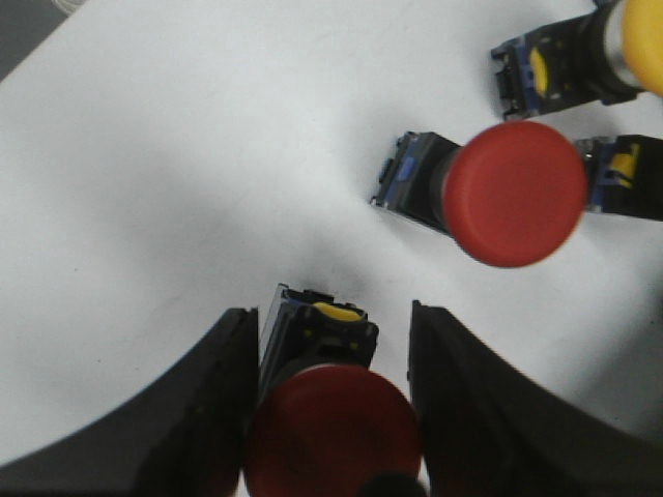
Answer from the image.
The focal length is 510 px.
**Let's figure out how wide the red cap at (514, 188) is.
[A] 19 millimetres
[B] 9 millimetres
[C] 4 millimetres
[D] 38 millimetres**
[D]

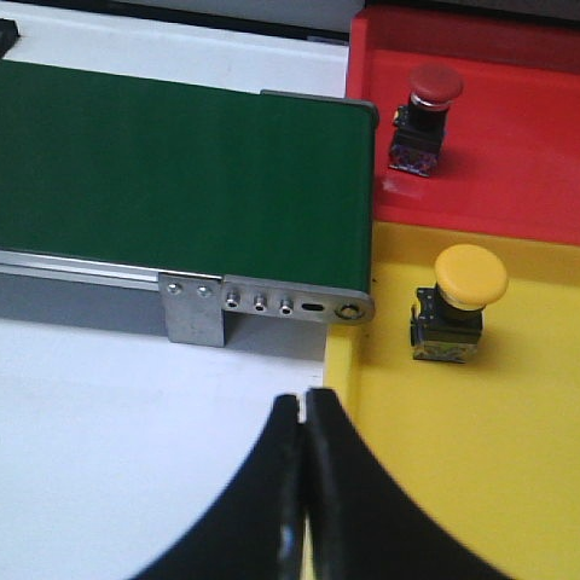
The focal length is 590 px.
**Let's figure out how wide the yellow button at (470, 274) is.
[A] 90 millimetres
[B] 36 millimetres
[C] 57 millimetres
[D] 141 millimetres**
[B]

